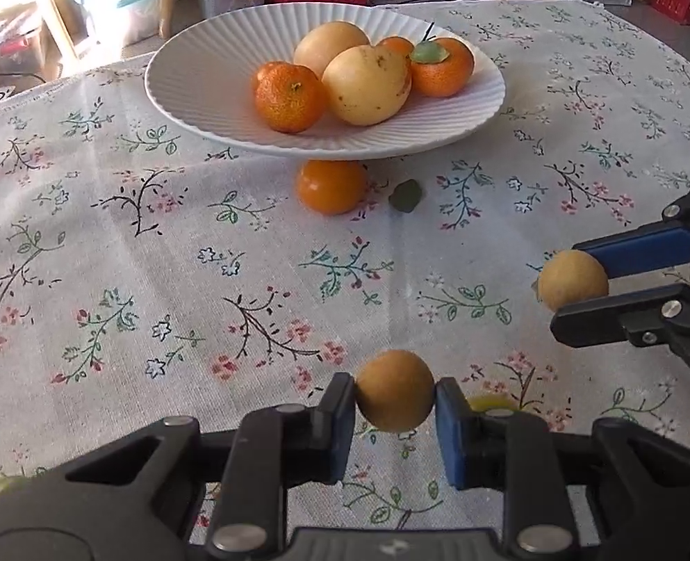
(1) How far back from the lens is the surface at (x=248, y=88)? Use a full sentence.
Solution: Judging by eye, the surface at (x=248, y=88) is 12.2 inches from the camera.
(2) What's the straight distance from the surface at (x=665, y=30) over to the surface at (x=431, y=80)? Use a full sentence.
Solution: From the surface at (x=665, y=30) to the surface at (x=431, y=80) it is 67.9 inches.
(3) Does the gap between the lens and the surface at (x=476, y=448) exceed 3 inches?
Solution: Yes.
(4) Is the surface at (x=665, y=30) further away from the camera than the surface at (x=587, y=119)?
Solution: Yes.
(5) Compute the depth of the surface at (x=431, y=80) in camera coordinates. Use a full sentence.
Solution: The distance between the lens and the surface at (x=431, y=80) is 10.9 inches.
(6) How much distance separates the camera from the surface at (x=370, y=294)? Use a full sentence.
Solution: Seen from the camera, the surface at (x=370, y=294) lies at a depth of 9.2 inches.
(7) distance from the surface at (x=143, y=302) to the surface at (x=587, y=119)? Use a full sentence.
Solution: The real-world distance between the surface at (x=143, y=302) and the surface at (x=587, y=119) is approximately 12.4 inches.
